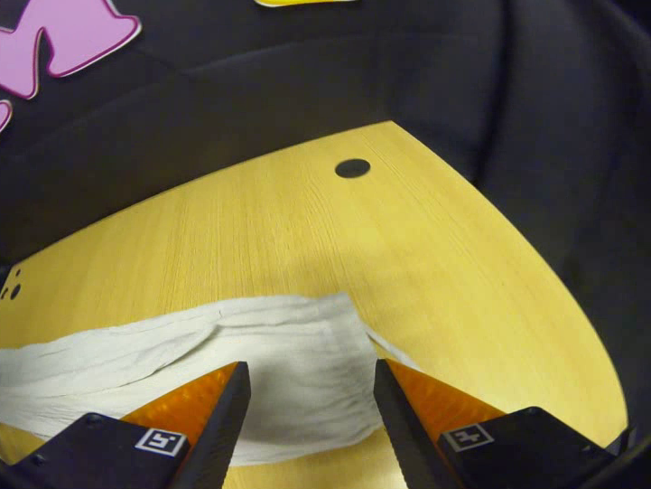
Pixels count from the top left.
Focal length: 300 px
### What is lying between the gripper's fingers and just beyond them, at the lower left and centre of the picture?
It is a piece of white or cream fabric, folded and a little wrinkled.

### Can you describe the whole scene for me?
A gripper with two orange and black fingers is held over a light wooden surface with a pale piece of cloth on it. Dark material surrounds the surface, and parts of pink and yellow shapes show near the top.

### Less than 200 mm from the camera: is that where the spot at (x=471, y=249) is? Answer yes or no.
no

### Would you say the spot at (x=177, y=321) is behind the point near (x=287, y=362), depth-wise, from the camera's view? Answer yes or no.
yes

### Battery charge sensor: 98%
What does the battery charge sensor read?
The battery charge sensor reads 98%.

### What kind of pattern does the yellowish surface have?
A fine wood grain

### How much distance separates the camera from the spot at (x=145, y=236) (millimeters)? Roughly is fine. Digits only.
384

### Is the spot at (x=339, y=85) or the spot at (x=339, y=142) the nearer one?
spot at (x=339, y=85)

